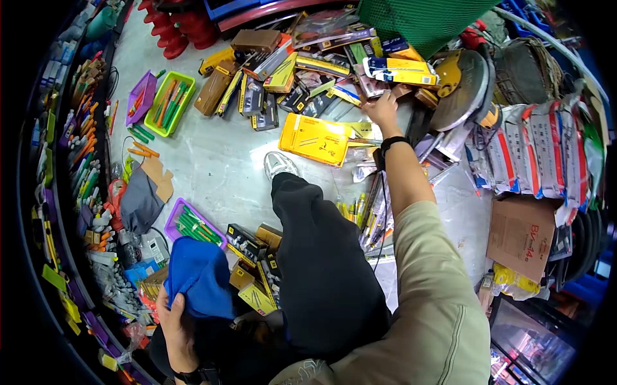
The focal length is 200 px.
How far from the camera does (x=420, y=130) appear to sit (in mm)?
688

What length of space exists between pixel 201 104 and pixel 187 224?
49.4cm

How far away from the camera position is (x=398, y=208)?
1.170 ft

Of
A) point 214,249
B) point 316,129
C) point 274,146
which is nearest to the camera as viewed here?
point 214,249

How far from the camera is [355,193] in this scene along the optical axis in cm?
76.0

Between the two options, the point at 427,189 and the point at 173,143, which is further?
the point at 173,143

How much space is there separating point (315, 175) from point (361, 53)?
484 millimetres

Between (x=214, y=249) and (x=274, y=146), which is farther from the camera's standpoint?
(x=274, y=146)

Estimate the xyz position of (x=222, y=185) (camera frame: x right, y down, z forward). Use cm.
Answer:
(-38.6, -1.8, 73.3)

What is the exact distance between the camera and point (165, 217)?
27.66 inches

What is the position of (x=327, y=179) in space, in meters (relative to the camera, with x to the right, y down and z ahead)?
(0.030, -0.039, 0.740)

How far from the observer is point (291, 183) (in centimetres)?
53.0

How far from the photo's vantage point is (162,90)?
621mm

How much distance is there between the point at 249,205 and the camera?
0.739m

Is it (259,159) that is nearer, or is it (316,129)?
(316,129)

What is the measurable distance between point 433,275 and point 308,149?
0.571m

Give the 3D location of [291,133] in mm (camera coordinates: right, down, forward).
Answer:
(-99, -202, 680)

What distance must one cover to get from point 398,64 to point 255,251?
808 mm

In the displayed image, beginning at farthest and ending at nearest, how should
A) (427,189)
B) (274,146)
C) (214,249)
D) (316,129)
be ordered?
(274,146) → (316,129) → (427,189) → (214,249)

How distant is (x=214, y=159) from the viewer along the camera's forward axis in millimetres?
712

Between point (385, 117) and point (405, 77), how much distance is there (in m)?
0.204

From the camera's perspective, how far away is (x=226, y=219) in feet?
2.397

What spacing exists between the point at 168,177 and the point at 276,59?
0.664 meters
